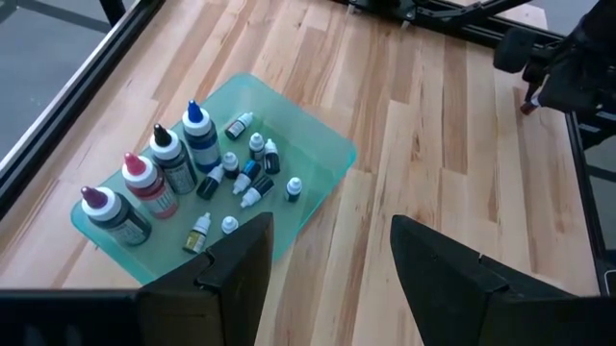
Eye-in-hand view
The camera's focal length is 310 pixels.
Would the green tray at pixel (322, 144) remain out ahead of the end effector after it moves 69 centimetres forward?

No

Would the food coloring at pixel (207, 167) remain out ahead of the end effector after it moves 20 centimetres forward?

Yes

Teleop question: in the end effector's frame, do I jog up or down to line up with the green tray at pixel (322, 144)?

Down

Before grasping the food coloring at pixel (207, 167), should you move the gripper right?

No

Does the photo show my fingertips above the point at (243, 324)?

Yes

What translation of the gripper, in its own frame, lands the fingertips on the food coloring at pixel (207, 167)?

Left by 13.7 centimetres / down by 6.5 centimetres / forward by 26.7 centimetres

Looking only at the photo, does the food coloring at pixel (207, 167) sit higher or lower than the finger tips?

Higher

